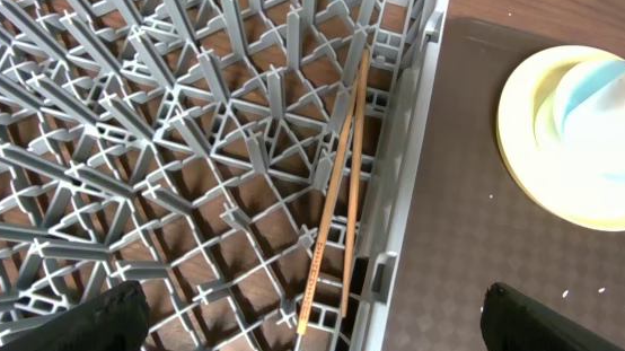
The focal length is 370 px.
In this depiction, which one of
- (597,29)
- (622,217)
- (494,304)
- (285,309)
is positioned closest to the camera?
(494,304)

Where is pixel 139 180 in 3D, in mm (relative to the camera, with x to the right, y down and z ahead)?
(-154, 4, 323)

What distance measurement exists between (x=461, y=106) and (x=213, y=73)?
239 millimetres

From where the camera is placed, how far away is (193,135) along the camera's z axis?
0.308 m

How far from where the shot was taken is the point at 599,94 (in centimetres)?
30.2

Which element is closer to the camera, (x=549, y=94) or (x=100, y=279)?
(x=100, y=279)

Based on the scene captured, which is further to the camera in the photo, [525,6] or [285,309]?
[525,6]

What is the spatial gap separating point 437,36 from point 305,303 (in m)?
0.230

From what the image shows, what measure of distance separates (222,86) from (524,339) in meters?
0.286

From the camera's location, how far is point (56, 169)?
11.48 inches

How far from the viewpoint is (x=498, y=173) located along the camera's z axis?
35.0 cm

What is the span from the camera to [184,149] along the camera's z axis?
12.90 inches

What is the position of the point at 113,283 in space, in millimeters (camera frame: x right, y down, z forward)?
(-166, 90, 302)

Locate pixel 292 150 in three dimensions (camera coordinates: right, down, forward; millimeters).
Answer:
(-18, -22, 331)

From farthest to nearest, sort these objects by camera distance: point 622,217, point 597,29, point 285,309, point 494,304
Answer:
point 597,29 → point 622,217 → point 285,309 → point 494,304

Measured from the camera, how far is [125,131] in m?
0.328

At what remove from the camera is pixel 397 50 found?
360mm

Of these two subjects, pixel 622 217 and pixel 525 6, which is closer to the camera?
pixel 622 217

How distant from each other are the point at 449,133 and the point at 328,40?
15.2cm

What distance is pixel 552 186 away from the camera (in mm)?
341

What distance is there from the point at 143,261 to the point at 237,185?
4.02 inches

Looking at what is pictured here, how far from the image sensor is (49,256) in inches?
9.27

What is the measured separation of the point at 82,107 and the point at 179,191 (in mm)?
105
